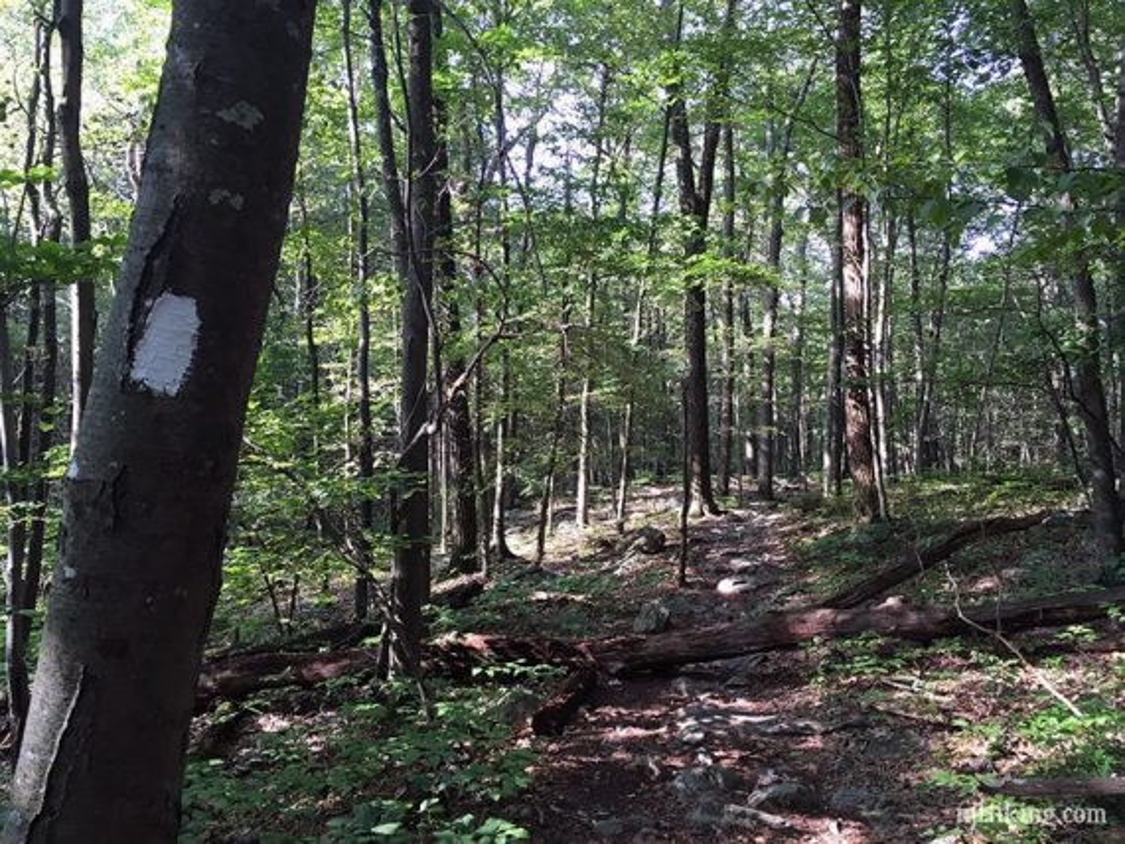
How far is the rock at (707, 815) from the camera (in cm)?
454.3
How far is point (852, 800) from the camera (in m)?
4.56
